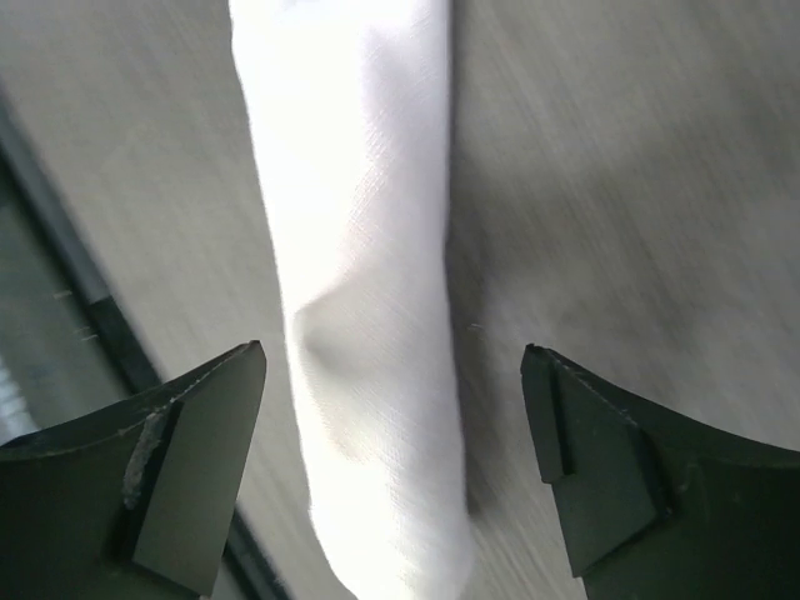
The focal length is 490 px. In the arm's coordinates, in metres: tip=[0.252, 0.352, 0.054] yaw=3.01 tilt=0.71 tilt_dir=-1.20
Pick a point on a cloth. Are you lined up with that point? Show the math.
Cloth: pixel (345, 80)
Spot straight below the gripper: (392, 358)
Gap right in the image ≈ -0.015 m
Gap up in the image ≈ 0.079 m
Image right, in the arm's axes = (cos(yaw), sin(yaw)) = (cos(3.01), sin(3.01)) = (-0.991, 0.131)
Image up, in the arm's axes = (-sin(yaw), cos(yaw)) = (-0.131, -0.991)
Move = gap right × image right + gap up × image up = -0.015 × (-0.991, 0.131) + 0.079 × (-0.131, -0.991) = (0.005, -0.080) m
Target = tip + move = (0.252, 0.352) + (0.005, -0.080) = (0.257, 0.272) m
Length of the move = √(0.005² + (-0.080)²) = 0.080 m
Lined up (within 0.02 m)? 0.080 ≥ 0.02, so no
